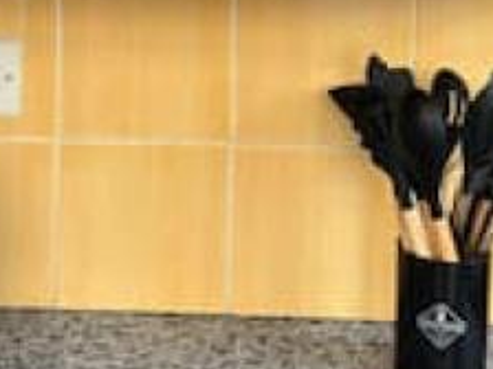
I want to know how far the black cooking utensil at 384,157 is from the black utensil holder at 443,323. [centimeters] 18.4 cm
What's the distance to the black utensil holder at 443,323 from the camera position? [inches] 66.2 in
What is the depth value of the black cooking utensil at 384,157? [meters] 1.728 m
